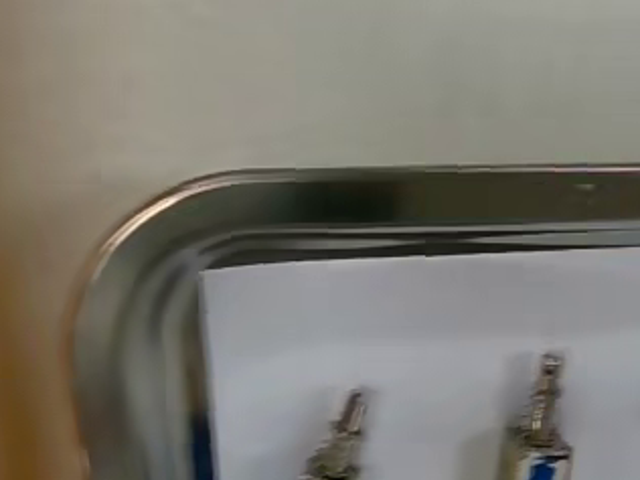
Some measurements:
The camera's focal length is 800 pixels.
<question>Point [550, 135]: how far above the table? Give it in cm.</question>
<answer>~0.0 centimetres.</answer>
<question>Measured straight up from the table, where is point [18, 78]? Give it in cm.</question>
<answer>~0.0 centimetres.</answer>
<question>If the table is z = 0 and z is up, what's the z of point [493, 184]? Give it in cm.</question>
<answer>~3.2 centimetres.</answer>
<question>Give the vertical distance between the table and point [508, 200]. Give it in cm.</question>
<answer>~3.2 centimetres.</answer>
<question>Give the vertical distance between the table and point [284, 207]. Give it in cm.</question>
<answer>~3.1 centimetres.</answer>
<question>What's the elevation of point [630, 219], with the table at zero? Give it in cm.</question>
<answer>~3.3 centimetres.</answer>
